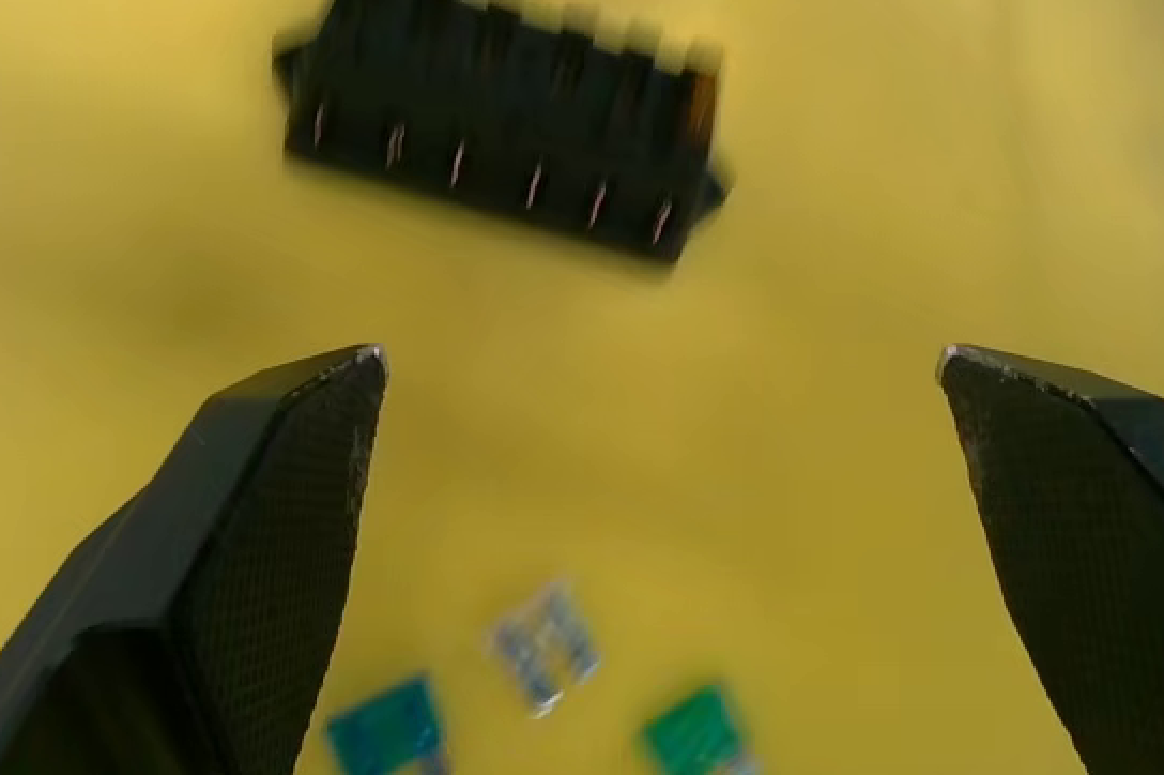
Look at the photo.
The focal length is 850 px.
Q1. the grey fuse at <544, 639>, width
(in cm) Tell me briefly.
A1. Approximately 1.6cm.

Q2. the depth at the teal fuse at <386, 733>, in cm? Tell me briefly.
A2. Looks like 13.9cm.

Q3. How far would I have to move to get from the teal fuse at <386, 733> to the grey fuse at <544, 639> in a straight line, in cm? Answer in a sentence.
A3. My estimate is 3.1cm.

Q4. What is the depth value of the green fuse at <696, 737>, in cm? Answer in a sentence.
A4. It's 15.0cm away.

